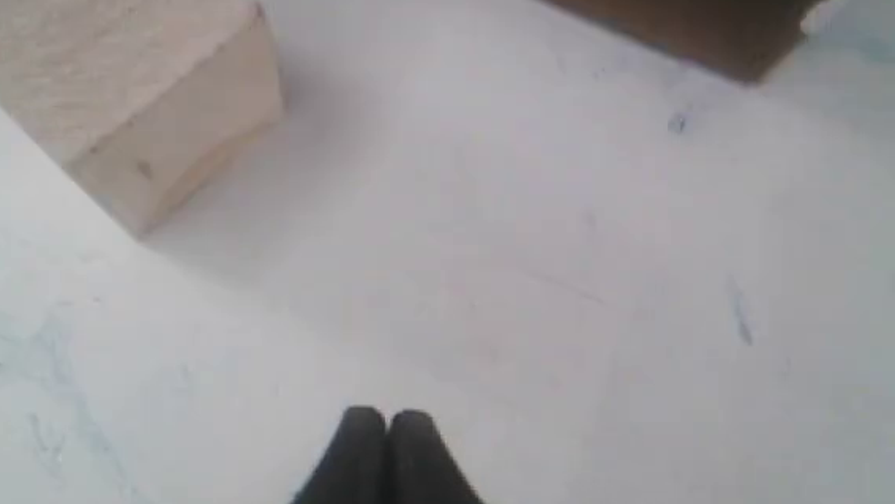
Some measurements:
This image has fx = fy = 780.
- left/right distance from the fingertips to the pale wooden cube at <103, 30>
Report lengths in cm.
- It comes to 6.5 cm left.
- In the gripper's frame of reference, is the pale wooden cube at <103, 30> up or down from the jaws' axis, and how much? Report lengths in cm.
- You'd move 5.9 cm up.
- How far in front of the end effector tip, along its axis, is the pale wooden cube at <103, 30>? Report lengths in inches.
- Estimated 3.5 in.
